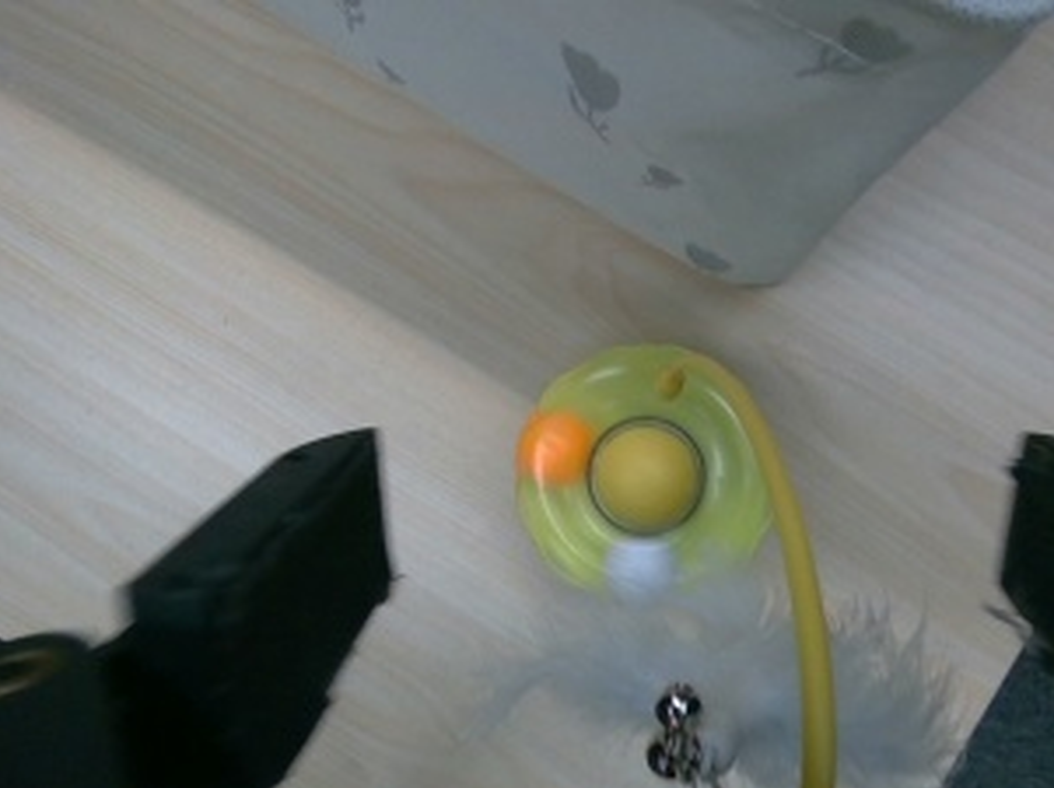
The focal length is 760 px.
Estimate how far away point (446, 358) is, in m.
0.30
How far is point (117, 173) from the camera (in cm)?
30.7
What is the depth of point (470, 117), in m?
0.26
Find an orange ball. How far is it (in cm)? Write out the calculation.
Location: (558, 439)
Edge pixels: (545, 485), (564, 410)
Apparent size = √((564 − 545)² + (485 − 410)²) = 77 px
True size ≈ 2.5 cm
Distance from the camera = focal length × true size ÷ apparent size = 760 × 2.5 ÷ 77 = 24.7 cm
